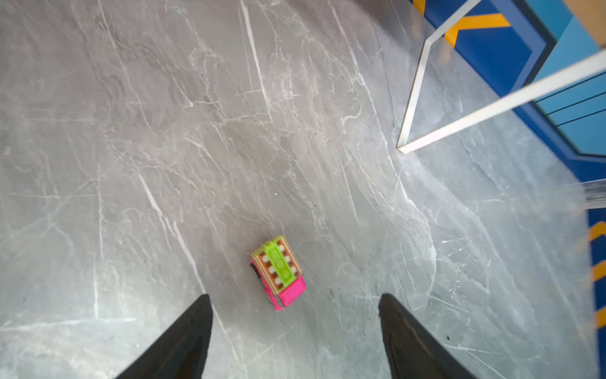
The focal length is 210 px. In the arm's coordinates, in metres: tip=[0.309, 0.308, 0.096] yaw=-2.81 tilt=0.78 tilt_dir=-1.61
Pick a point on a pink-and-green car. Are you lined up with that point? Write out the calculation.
Pink-and-green car: pixel (279, 272)
Spot straight below the gripper: (266, 282)
Gap right in the image ≈ 0.009 m
Gap up in the image ≈ 0.007 m
Image right, in the arm's axes = (cos(yaw), sin(yaw)) = (cos(-2.81), sin(-2.81)) = (-0.946, -0.326)
Image up, in the arm's axes = (-sin(yaw), cos(yaw)) = (0.326, -0.946)
Move = gap right × image right + gap up × image up = 0.009 × (-0.946, -0.326) + 0.007 × (0.326, -0.946) = (-0.006, -0.010) m
New position = tip + move = (0.309, 0.308) + (-0.006, -0.010) = (0.303, 0.298) m
Length of the move = √((-0.006)² + (-0.010)²) = 0.012 m
Lined up (within 0.02 m)? 0.012 < 0.02, so yes
